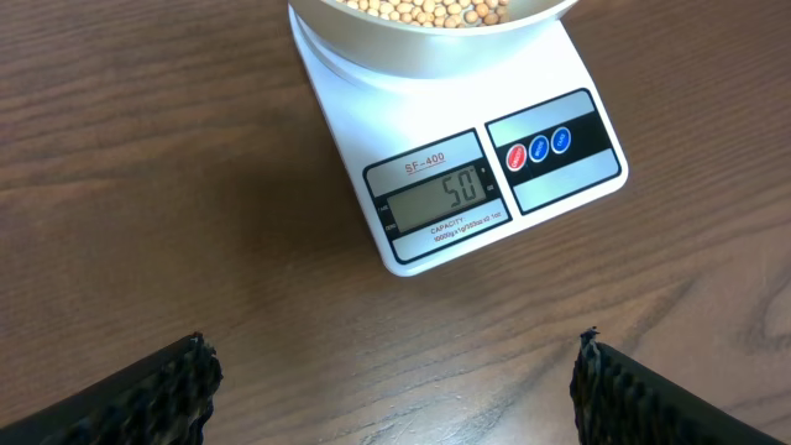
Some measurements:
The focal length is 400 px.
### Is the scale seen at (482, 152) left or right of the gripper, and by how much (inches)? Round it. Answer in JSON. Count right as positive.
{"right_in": 2}

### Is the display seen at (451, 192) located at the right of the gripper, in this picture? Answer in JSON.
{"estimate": true}

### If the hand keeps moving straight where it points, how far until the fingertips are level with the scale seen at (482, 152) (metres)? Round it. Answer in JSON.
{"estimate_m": 0.14}

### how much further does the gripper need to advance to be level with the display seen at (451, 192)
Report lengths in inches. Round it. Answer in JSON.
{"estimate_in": 5}

